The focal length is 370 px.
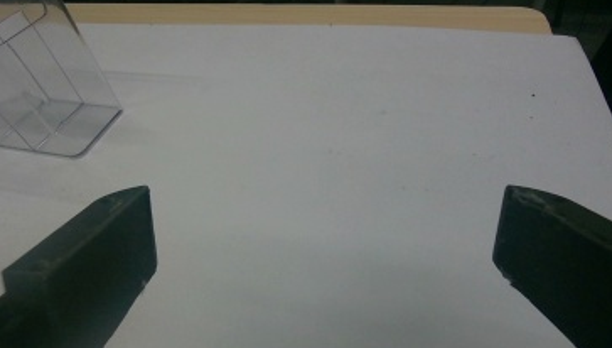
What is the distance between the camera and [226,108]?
10.85 inches

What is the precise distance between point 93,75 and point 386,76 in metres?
0.21

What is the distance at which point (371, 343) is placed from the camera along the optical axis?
0.513 feet

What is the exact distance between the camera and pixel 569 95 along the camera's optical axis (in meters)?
0.25

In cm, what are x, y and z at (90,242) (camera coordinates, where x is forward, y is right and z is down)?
(6.4, -3.9, 1.2)

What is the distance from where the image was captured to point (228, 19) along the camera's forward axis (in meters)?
0.42

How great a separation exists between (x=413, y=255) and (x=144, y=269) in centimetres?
13.6

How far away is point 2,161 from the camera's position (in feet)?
0.86

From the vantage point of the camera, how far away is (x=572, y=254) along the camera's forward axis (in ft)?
0.24

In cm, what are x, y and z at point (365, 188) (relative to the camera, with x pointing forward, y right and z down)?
(21.3, 3.4, 0.8)

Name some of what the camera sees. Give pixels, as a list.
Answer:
- clear divided box (17, 68)

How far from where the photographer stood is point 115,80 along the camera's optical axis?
0.32 meters

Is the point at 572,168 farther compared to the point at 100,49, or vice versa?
the point at 100,49

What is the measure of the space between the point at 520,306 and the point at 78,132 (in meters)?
0.28

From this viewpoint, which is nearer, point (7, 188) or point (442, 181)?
point (442, 181)

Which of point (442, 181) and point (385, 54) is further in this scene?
point (385, 54)

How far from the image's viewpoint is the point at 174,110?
28.1 cm

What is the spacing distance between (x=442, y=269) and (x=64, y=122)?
0.822ft
